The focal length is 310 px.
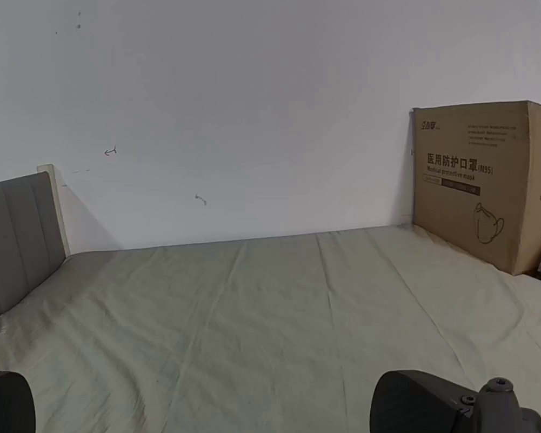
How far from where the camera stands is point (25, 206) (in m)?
0.783

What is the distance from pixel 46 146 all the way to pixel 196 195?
2.193 ft

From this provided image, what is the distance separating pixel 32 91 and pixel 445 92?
1815mm

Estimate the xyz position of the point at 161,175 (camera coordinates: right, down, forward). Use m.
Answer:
(-0.412, -0.159, 1.116)

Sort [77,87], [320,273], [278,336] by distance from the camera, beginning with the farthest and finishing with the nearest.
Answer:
[77,87], [320,273], [278,336]

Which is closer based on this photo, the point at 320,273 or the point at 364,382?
the point at 364,382

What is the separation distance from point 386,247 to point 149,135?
960 millimetres

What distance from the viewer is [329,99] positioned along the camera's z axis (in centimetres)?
116.2

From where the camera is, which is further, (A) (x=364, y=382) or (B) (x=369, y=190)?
(B) (x=369, y=190)

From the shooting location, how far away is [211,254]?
1.036 metres

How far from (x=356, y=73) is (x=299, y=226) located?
0.675 meters

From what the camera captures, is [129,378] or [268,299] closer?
[129,378]

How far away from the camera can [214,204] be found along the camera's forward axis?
1.177 metres

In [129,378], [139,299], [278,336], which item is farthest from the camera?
[139,299]

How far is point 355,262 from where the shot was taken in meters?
0.925

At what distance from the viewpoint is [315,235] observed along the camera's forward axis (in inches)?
47.61

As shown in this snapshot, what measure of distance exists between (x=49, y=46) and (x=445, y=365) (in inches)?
62.70

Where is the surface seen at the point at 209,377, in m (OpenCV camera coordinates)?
(-0.092, 0.270, 0.462)

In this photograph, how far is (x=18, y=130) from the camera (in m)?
0.944

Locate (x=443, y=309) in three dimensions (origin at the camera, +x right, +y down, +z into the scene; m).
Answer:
(0.413, 0.207, 0.634)

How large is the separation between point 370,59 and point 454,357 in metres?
1.120

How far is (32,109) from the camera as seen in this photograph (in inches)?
37.06

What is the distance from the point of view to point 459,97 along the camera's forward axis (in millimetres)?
1254
